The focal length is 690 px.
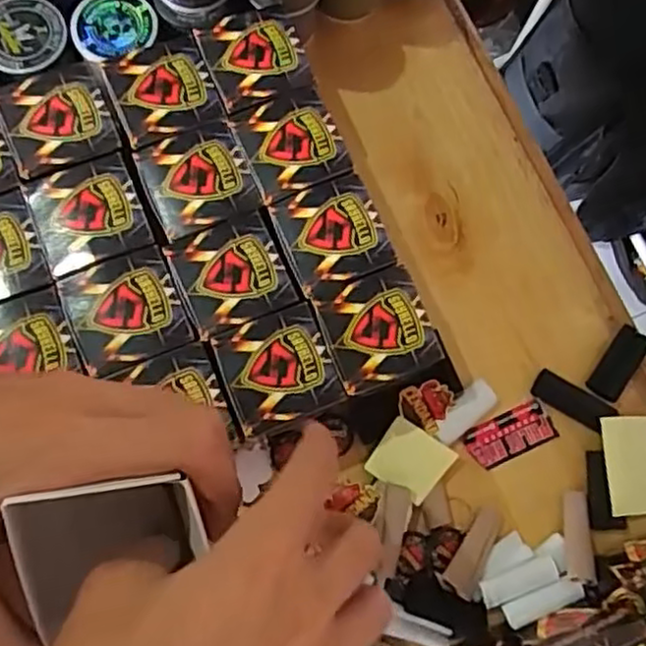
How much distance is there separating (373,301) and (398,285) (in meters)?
0.018

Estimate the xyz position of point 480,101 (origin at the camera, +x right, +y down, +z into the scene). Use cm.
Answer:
(11.9, -16.7, 51.4)

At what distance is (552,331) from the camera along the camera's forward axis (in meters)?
0.488

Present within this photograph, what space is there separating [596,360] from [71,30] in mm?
413

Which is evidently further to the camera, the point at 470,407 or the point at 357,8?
the point at 357,8

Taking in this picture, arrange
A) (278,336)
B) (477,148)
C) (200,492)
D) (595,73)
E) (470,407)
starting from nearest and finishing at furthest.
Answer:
(200,492), (278,336), (470,407), (477,148), (595,73)

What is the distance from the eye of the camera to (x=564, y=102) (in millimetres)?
956

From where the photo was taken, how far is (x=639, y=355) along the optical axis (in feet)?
1.541

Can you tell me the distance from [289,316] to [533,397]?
19.1 cm

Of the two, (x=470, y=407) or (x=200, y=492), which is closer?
(x=200, y=492)

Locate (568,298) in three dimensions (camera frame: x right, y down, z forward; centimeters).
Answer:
(17.6, -1.8, 49.2)

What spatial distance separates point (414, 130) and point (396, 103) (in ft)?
0.081

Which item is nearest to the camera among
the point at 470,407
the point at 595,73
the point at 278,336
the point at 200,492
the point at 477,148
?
the point at 200,492

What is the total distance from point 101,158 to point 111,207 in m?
0.031

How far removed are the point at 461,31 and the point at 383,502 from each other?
355 mm

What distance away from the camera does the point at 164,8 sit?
453mm

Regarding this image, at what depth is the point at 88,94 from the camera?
1.380ft

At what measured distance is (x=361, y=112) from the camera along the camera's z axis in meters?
0.513

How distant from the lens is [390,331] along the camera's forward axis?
39.9 cm

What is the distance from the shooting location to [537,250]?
1.632ft

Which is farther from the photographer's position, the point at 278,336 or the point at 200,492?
the point at 278,336

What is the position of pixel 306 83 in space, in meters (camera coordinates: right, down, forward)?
(-0.010, -0.149, 0.426)

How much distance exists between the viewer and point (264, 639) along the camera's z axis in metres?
0.205
